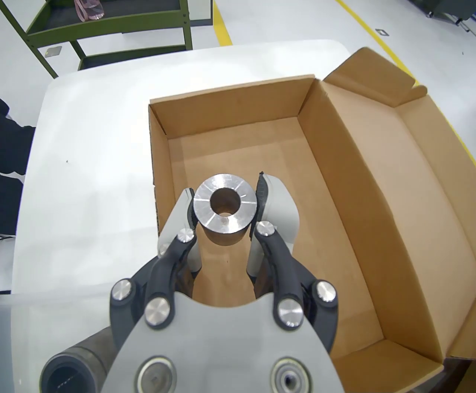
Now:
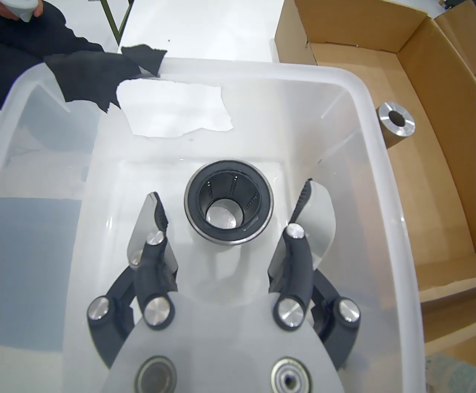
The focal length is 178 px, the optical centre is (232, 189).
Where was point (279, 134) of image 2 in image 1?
hidden
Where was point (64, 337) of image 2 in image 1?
out of view
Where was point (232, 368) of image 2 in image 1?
on the gripper
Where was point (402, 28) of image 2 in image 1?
[290, 97]
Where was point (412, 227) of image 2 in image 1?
hidden
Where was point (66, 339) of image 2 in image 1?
out of view
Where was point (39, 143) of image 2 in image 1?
out of view
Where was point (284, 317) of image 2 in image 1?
on the gripper
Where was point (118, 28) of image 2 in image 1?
hidden
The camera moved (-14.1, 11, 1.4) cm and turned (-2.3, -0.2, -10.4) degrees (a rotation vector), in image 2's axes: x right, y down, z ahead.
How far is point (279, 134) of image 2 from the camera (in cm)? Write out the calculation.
In image 1: hidden, so can't triangulate
Depth ≈ 14.7 cm
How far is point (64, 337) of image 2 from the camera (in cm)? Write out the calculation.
In image 1: out of view, so can't triangulate
Depth ≈ 12.6 cm
